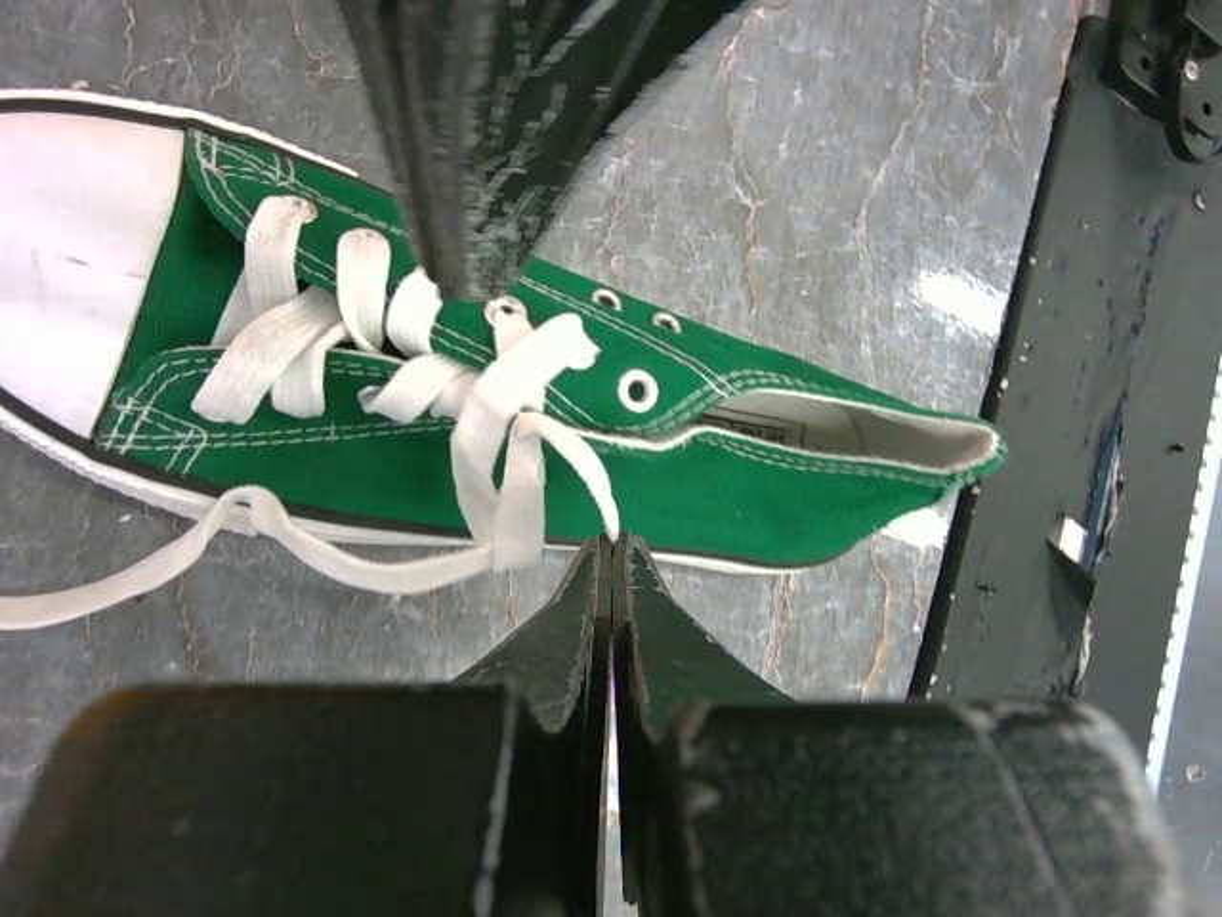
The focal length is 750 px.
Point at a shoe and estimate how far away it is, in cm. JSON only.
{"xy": [231, 348], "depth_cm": 15.0}
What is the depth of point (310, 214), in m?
0.16
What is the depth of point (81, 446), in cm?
16.2
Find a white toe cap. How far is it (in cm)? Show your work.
Location: (86, 182)
Opposite edges: (75, 432), (92, 117)
Apparent span = sqrt((92 - 75)^2 + (432 - 117)^2) = 315 px
Actual span: about 6.6 cm
Depth = focal length * actual span / apparent span = 750 * 6.6 / 315 = 15.7 cm
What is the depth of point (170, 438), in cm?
16.3
